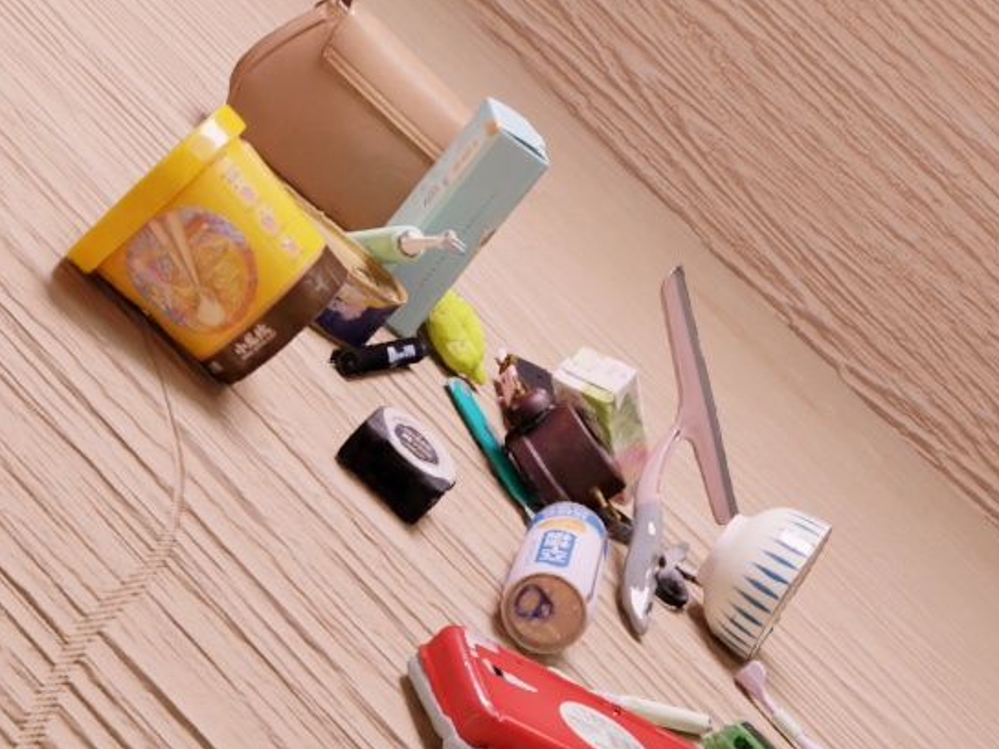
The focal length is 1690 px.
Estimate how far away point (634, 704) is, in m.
0.973
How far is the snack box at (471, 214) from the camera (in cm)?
124.0
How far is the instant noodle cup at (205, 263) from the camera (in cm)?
91.8
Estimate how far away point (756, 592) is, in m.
1.208
